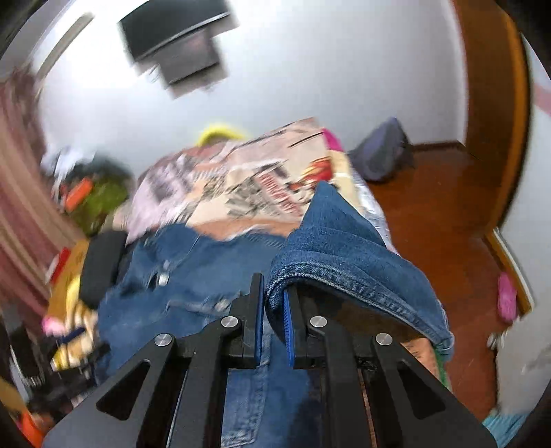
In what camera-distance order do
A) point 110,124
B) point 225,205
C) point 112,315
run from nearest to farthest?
1. point 112,315
2. point 225,205
3. point 110,124

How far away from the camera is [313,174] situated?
0.591 metres

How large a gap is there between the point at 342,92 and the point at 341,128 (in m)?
0.275

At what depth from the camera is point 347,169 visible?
61.3 centimetres

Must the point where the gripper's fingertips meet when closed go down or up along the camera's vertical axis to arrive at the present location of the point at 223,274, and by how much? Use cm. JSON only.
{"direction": "down", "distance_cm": 3.1}

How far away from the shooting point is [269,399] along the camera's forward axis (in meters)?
0.149

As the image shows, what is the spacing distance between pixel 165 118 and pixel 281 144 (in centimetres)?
110.5

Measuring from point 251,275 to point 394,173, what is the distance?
1.332m

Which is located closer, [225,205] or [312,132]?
[225,205]

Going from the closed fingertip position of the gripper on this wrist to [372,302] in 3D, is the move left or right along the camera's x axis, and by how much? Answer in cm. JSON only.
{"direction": "right", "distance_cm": 5.2}

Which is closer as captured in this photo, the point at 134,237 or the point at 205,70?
the point at 134,237

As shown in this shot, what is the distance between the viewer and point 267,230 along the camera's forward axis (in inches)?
13.29

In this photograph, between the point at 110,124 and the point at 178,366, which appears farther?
the point at 110,124

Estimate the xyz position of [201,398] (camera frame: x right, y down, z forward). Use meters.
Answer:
(-0.019, 0.047, 0.043)

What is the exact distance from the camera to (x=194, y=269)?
330mm

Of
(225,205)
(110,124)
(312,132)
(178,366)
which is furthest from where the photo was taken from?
(110,124)

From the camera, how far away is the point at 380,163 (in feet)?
3.756

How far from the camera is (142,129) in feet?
4.206

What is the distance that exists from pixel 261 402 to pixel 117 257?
52.9cm

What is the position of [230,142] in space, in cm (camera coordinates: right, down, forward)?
(-14.4, -32.2, 75.0)

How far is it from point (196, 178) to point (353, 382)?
0.735 m

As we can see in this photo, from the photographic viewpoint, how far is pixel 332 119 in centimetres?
128.9

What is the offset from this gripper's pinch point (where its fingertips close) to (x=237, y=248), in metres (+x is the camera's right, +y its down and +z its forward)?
(-0.049, -0.006, 0.188)

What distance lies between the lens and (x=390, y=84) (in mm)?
1052

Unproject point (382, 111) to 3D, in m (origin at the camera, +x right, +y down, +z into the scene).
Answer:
(0.817, -0.841, 1.205)

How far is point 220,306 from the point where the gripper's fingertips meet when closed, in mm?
155

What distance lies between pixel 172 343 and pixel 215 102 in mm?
1481
